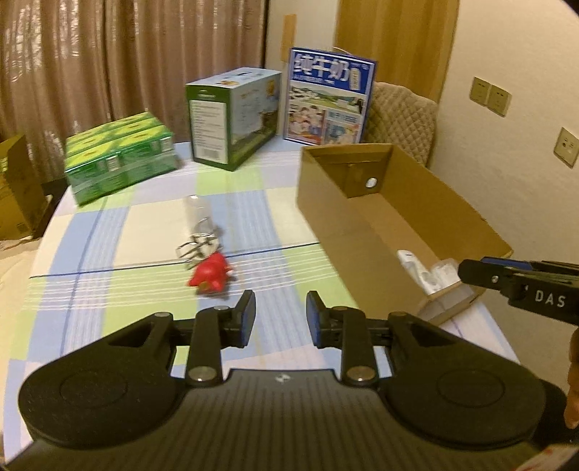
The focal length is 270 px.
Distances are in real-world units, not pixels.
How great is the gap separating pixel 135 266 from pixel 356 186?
0.464 m

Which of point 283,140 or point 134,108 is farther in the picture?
point 134,108

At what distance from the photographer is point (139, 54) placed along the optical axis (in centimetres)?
105.4

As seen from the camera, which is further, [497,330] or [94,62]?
[94,62]

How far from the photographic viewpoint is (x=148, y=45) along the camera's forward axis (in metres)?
1.071

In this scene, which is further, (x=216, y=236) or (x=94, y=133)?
(x=94, y=133)

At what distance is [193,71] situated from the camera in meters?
1.253

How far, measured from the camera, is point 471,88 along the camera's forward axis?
70.0 cm

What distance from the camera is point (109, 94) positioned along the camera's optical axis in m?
1.153

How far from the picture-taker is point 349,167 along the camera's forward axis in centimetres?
52.0

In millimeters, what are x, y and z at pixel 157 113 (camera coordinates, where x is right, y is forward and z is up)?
(-724, 1349, 682)

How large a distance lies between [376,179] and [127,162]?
0.559 metres

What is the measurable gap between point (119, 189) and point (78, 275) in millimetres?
250

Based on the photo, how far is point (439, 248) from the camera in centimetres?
45.3

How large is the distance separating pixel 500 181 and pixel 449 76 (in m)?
0.448

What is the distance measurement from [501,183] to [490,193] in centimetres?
6.0

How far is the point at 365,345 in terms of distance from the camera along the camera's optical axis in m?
0.074

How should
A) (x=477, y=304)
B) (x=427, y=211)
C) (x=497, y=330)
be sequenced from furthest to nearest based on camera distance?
(x=427, y=211), (x=477, y=304), (x=497, y=330)

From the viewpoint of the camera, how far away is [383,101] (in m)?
0.761

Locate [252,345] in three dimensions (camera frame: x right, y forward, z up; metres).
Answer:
(-0.038, 0.324, -0.148)

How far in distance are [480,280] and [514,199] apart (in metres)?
0.799

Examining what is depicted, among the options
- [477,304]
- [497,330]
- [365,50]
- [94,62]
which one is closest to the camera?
[497,330]

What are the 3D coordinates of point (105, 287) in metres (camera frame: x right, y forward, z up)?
(-0.284, 0.361, -0.091)
